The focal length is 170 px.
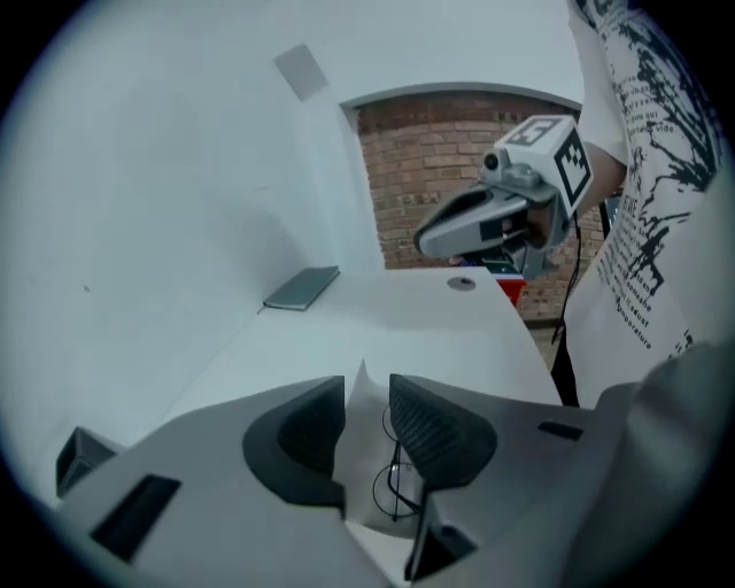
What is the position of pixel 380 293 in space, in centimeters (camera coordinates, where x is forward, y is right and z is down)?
(42.8, 3.3, 0.7)

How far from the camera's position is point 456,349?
247mm

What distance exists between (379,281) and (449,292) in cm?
18.8

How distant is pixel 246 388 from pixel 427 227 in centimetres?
35.9

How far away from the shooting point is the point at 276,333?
0.36m

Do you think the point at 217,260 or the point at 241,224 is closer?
the point at 217,260

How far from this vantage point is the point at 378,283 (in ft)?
1.56

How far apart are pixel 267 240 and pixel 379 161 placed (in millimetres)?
758

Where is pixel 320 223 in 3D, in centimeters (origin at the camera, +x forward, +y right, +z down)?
(77.8, -22.1, -32.1)

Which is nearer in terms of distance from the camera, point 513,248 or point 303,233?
point 513,248

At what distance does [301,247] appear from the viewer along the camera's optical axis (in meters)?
0.64

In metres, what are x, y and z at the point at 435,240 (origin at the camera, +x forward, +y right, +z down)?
(0.143, 0.060, -0.044)

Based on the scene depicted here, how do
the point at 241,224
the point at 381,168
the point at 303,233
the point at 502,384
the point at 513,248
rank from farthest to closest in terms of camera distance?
1. the point at 381,168
2. the point at 303,233
3. the point at 241,224
4. the point at 502,384
5. the point at 513,248

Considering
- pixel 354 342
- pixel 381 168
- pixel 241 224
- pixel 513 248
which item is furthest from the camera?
pixel 381 168

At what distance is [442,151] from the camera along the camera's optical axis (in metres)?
0.72

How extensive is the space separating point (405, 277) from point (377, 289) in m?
0.10

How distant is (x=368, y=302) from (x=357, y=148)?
0.88 metres

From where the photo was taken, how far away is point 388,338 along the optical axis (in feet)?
0.97

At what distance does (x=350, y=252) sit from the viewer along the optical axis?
898 millimetres

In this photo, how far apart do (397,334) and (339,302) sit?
0.591ft

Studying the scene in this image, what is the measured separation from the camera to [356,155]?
0.77m

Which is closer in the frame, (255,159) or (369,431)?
(369,431)

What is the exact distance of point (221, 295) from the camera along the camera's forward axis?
1.108ft
